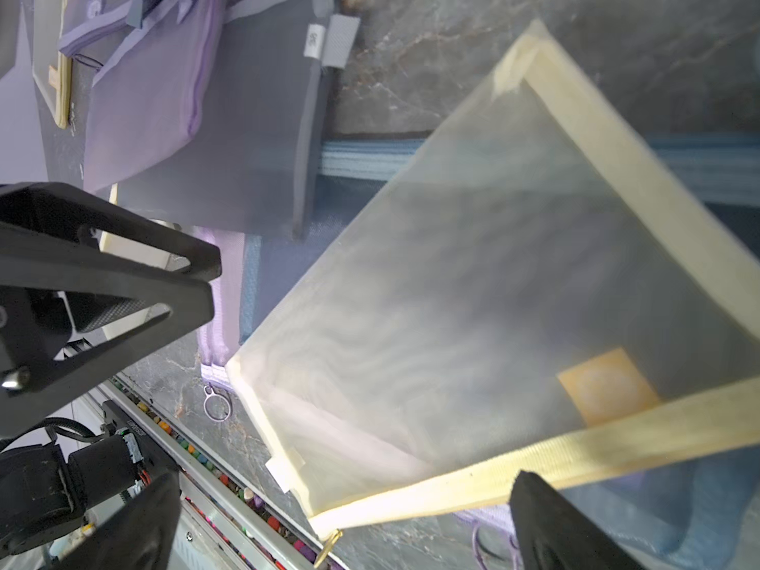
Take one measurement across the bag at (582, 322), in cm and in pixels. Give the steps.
Physical size ≈ 16.8 cm
Opposite edges: (372, 523), (704, 207)
Size in the image = √((704 − 372)² + (523 − 207)²) = 458 px
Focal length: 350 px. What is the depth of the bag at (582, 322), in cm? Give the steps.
Distance = focal length × physical size ÷ size in the image = 350 × 16.8 ÷ 458 = 12.8 cm
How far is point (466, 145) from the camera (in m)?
0.134
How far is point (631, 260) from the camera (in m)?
0.107
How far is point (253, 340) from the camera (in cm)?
23.6
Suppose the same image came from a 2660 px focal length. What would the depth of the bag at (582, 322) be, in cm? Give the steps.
Distance = focal length × physical size ÷ size in the image = 2660 × 16.8 ÷ 458 = 97.6 cm
